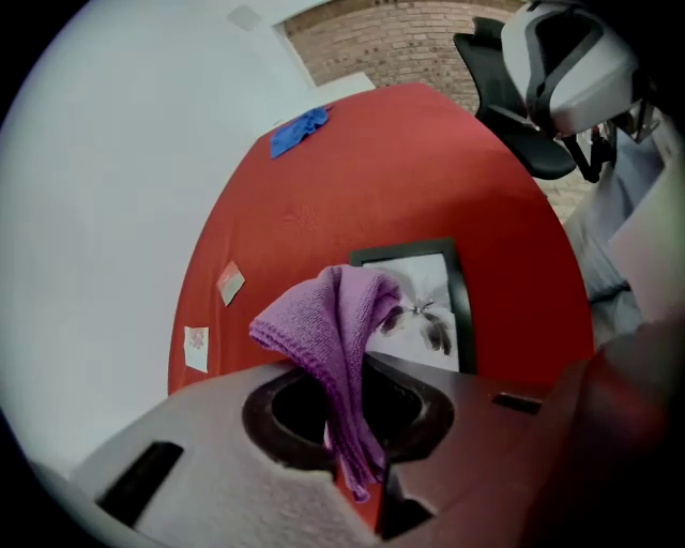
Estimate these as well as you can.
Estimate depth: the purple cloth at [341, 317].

9.8cm

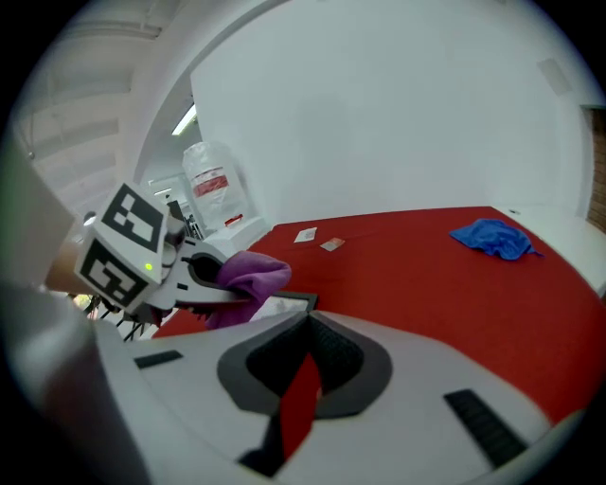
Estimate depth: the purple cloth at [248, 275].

16.3cm

